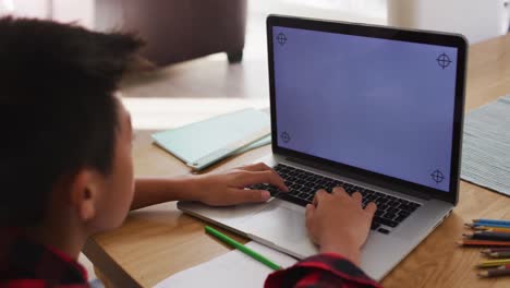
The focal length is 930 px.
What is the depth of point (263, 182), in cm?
139.2
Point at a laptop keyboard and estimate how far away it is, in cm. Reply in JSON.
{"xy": [316, 181], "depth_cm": 140.3}
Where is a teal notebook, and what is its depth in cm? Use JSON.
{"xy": [216, 138], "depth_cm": 160.7}
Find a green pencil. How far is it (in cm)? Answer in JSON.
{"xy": [242, 248], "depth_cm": 125.7}
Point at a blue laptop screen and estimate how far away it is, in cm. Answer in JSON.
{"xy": [366, 103], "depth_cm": 136.5}
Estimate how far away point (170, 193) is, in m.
1.39
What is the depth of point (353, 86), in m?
1.37
